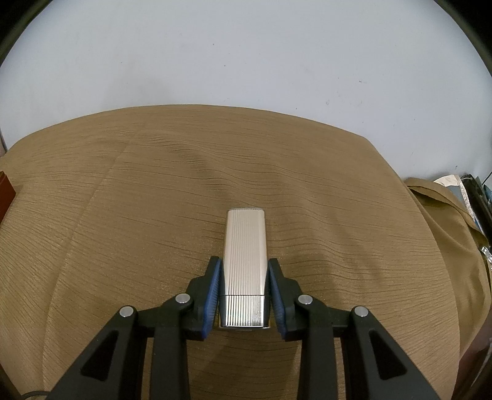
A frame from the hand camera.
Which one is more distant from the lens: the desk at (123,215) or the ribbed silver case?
The desk
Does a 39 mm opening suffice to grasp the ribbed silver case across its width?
Yes
